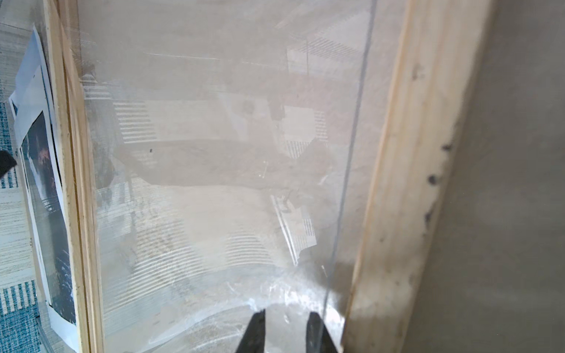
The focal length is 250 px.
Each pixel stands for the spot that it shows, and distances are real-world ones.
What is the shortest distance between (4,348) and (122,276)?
32.93 inches

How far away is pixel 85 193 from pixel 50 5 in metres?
0.174

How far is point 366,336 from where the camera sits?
80 millimetres

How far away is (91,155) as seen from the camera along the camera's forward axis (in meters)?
0.260

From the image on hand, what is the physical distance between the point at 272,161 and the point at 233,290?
0.075m

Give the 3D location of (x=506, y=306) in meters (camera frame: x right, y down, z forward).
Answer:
(0.062, 0.034, 0.066)

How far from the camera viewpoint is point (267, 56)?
0.109 m

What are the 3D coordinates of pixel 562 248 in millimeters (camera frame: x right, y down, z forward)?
(69, 17, 59)

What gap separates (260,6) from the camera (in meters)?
0.108

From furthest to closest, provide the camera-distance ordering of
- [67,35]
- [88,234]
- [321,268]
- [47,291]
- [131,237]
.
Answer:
[47,291] → [88,234] → [67,35] → [131,237] → [321,268]

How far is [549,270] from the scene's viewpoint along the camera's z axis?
61 mm

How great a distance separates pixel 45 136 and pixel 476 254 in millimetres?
499

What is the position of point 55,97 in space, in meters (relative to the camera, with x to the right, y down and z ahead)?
(-0.229, -0.074, 0.258)

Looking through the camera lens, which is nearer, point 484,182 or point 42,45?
point 484,182

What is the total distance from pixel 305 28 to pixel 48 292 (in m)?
0.689

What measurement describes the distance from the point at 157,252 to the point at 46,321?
688 millimetres

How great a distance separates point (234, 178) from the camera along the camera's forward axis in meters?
0.129

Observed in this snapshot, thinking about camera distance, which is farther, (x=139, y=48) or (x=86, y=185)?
(x=86, y=185)

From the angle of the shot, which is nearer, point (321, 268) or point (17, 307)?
point (321, 268)

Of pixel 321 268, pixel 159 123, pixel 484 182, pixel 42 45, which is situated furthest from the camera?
pixel 42 45

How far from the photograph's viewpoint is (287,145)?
0.106m

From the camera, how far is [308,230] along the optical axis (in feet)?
0.342

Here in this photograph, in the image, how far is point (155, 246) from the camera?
192mm
